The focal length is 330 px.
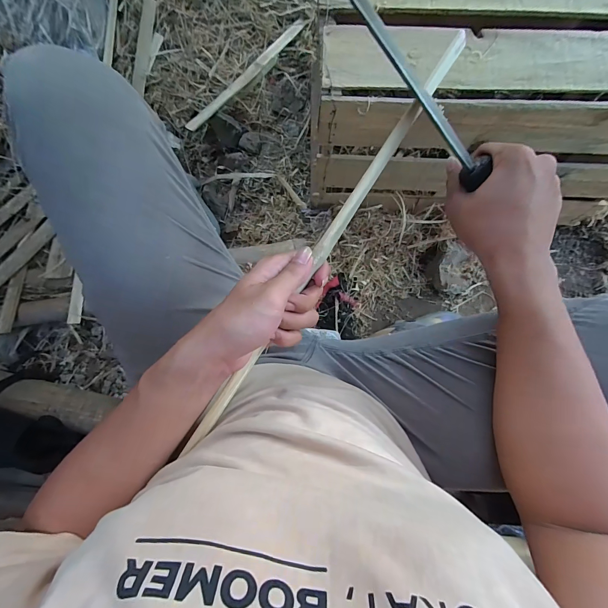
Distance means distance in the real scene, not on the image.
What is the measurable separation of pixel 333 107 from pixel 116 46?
2.224 ft

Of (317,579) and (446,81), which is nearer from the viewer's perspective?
(317,579)

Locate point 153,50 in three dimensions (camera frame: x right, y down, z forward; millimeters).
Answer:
(-371, -625, 823)

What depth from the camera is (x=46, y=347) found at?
2.321 feet

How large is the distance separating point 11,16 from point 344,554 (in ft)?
3.41

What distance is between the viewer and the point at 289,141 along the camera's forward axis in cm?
81.1

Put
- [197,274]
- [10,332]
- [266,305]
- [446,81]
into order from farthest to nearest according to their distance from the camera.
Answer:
[10,332] → [446,81] → [197,274] → [266,305]

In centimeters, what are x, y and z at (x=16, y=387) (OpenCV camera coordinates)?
(-53.0, 15.4, 61.6)

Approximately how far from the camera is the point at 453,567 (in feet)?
0.57

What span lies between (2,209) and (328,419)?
0.85 meters

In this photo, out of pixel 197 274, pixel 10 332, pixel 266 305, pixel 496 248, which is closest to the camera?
pixel 266 305

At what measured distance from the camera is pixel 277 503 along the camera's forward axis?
0.20m

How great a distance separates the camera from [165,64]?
0.83m

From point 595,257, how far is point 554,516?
72.9 cm

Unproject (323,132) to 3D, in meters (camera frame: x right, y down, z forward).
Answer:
(0.029, -0.254, 0.494)

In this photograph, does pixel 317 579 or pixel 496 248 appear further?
pixel 496 248

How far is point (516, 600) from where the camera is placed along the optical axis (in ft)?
0.54

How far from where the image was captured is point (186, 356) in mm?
259

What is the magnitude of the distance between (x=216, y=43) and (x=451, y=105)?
27.59 inches

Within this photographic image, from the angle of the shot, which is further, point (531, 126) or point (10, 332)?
point (10, 332)

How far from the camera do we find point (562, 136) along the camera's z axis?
48.9 cm

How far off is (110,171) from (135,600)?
0.32 meters

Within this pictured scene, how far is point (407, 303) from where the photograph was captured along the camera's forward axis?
0.73 metres
